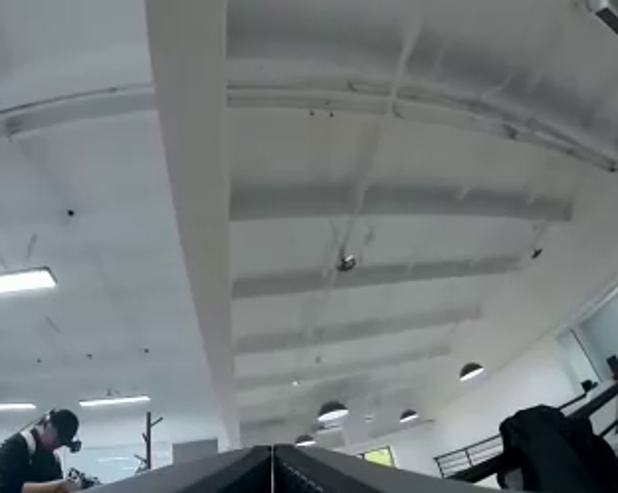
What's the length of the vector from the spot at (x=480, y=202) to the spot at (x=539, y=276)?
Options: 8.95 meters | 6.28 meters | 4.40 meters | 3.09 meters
3.09 meters
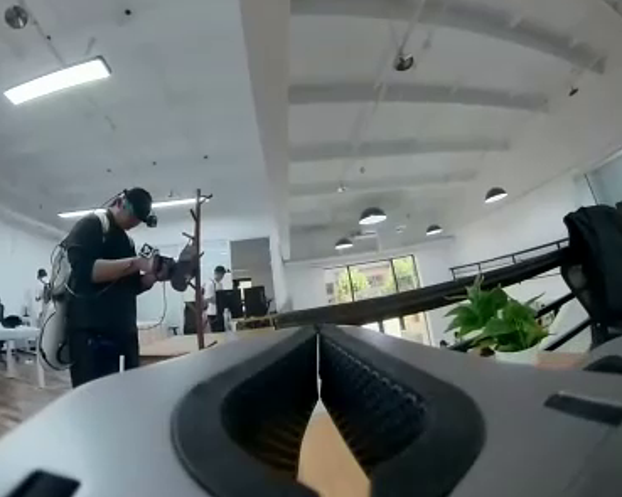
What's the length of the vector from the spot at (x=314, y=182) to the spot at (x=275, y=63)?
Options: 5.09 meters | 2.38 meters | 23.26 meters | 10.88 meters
5.09 meters
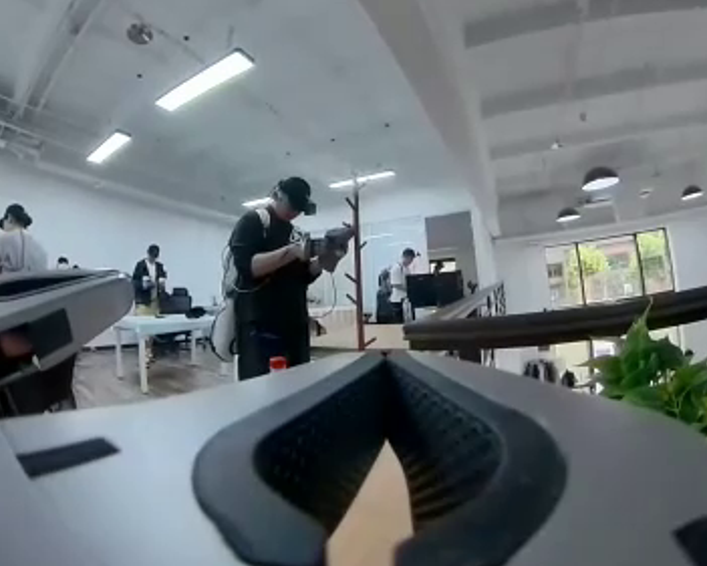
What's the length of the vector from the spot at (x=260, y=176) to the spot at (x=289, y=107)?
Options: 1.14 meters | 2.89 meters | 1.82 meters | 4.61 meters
2.89 meters
